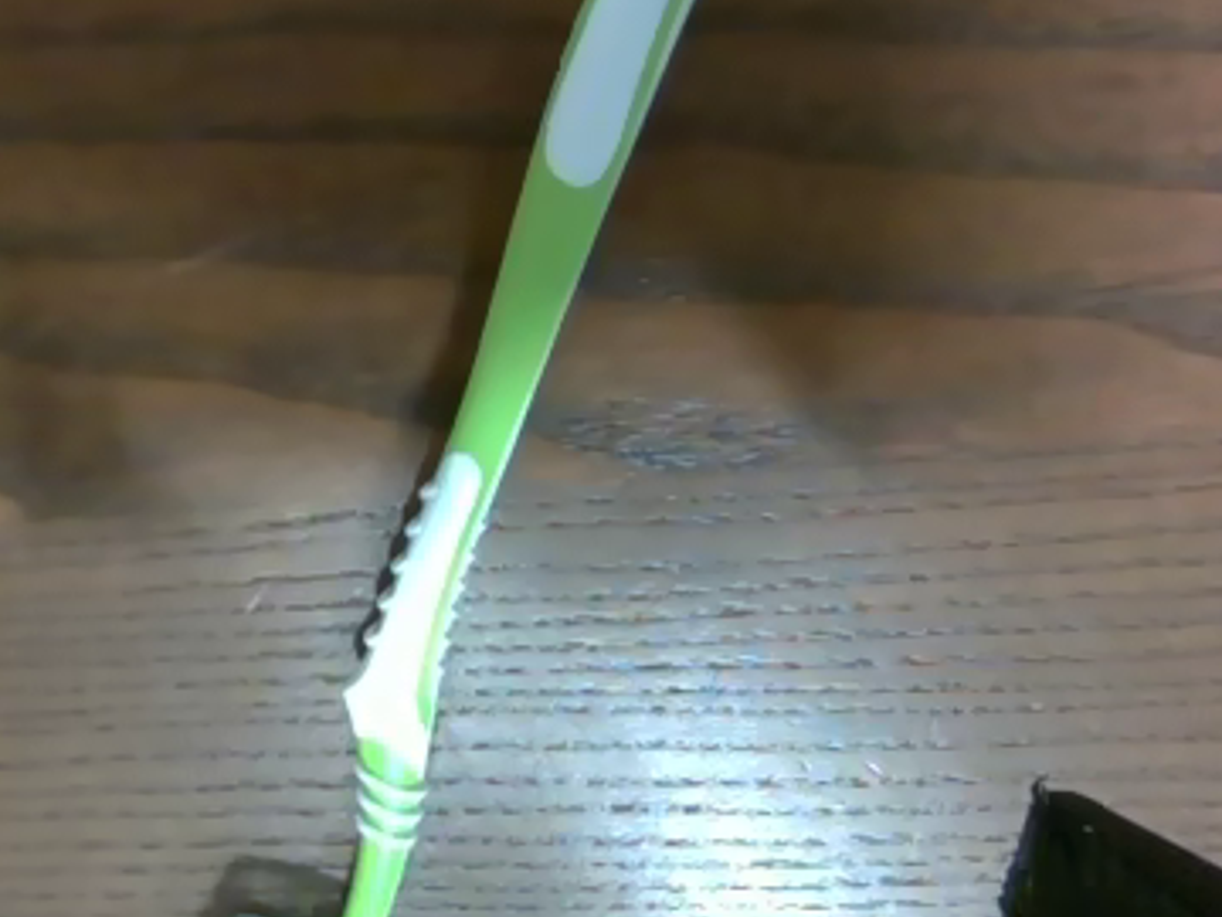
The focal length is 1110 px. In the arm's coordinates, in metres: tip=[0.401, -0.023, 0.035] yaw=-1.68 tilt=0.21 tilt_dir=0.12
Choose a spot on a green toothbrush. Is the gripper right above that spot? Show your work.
Green toothbrush: at (470, 517)
Going straight down, the gripper lands at: (471, 649)
Offset right in the image ≈ 0.000 m
Offset up in the image ≈ 0.020 m
Image right, in the arm's axes = (cos(yaw), sin(yaw)) = (cos(-1.68), sin(-1.68)) = (-0.109, -0.994)
Image up, in the arm's axes = (-sin(yaw), cos(yaw)) = (0.994, -0.109)
Move = offset right * image right + offset up * image up = 0.000 * (-0.109, -0.994) + 0.020 * (0.994, -0.109) = (0.020, -0.002) m
Goal = tip + move = (0.401, -0.023) + (0.020, -0.002) = (0.421, -0.025) m
Length of the move = sqrt(0.020^2 + (-0.002)^2) = 0.02010 m
Lined up (within 0.02 m)? 0.02010 >= 0.02, so no
